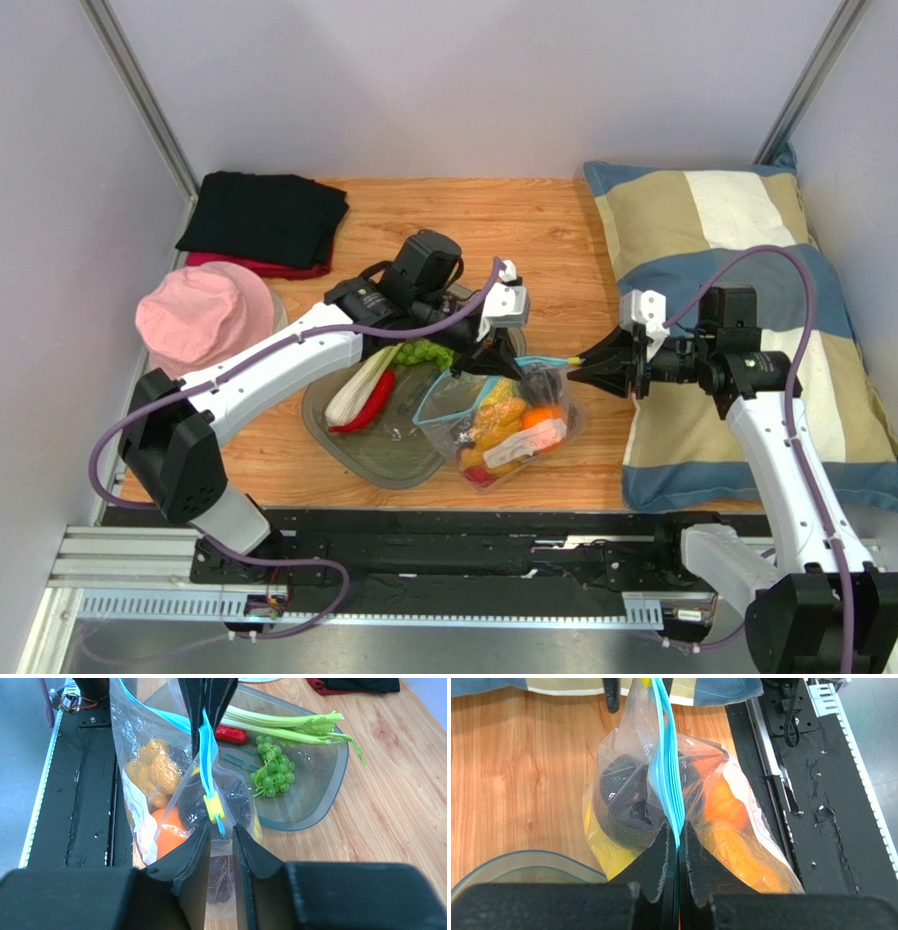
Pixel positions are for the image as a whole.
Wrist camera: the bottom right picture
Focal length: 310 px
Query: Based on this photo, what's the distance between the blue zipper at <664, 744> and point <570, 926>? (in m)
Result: That's roughly 0.106 m.
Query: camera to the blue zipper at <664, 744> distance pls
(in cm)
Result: Depth: 13.1 cm.
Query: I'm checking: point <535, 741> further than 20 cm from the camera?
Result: Yes.
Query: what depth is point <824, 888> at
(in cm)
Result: I'd estimate 36.5 cm.
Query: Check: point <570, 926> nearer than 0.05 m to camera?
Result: Yes.
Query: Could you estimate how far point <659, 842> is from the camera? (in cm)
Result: Depth: 11.3 cm.
